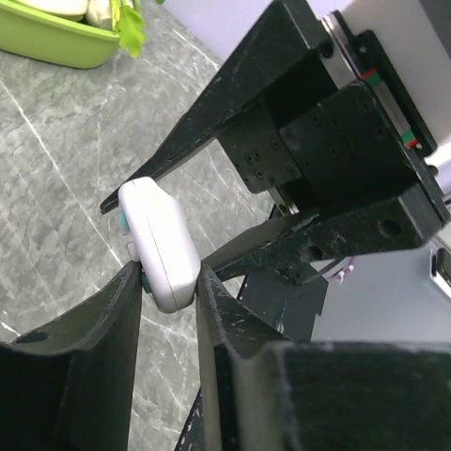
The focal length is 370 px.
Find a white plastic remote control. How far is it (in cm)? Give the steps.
Location: (161, 243)
Endpoints: (137, 178), (182, 308)
Span in the image = √((182 − 137)² + (308 − 178)²) = 138 px
Physical span ≈ 5.0 cm
Distance = focal length × physical span ÷ span in the image = 370 × 5.0 ÷ 138 = 13.4 cm
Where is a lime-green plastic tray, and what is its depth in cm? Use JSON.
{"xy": [8, 25], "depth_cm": 38.7}
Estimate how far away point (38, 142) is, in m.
0.40
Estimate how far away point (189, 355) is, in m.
0.38
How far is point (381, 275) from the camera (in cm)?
63.5
